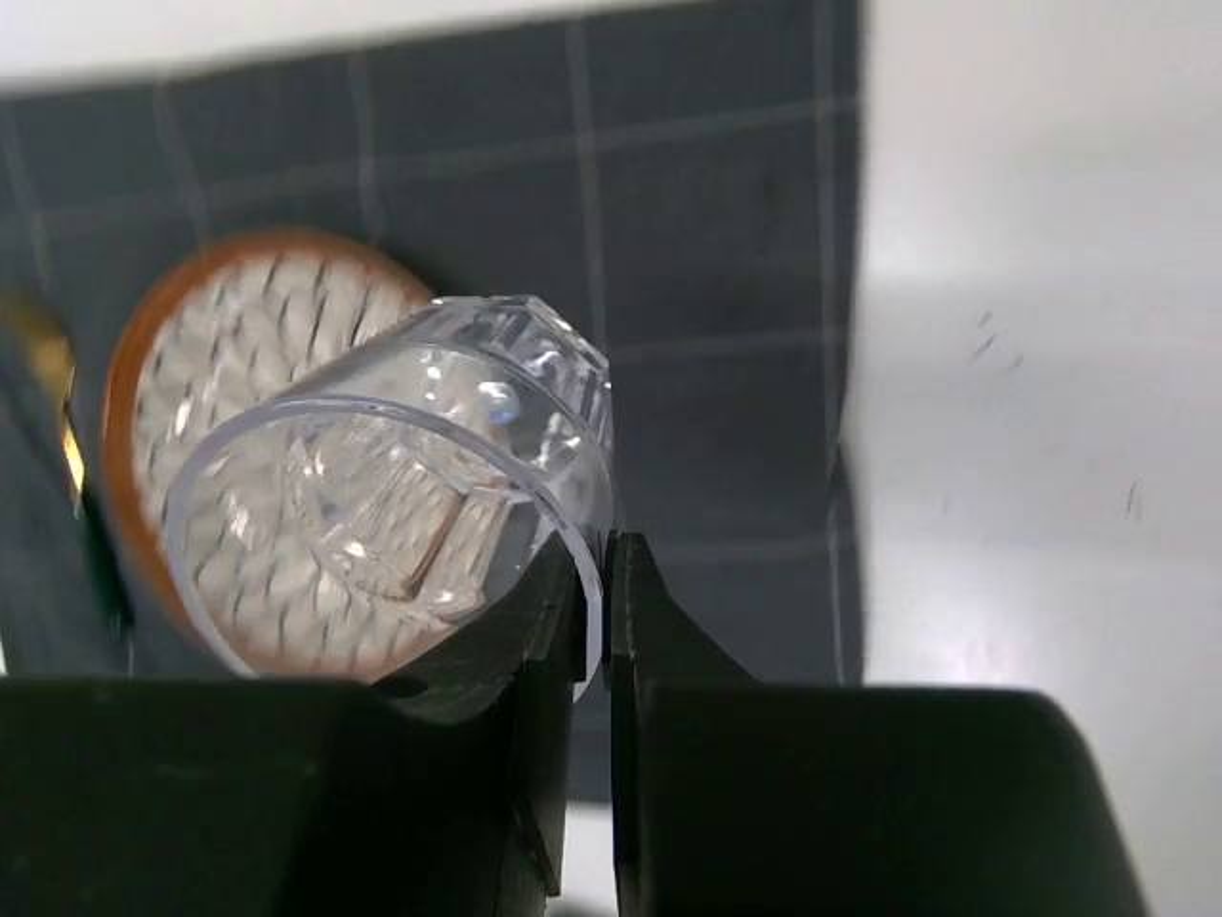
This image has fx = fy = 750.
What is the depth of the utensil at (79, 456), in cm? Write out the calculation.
Real size ≈ 17.3 cm
Endpoints: (22, 291), (131, 605)
Apparent size = sqrt((131 - 22)^2 + (605 - 291)^2) = 332 px
Distance = focal length * real size / apparent size = 750 * 17.3 / 332 = 39.1 cm
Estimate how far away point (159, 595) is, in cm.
39.6
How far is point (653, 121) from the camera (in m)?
0.303
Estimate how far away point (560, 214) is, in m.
0.318
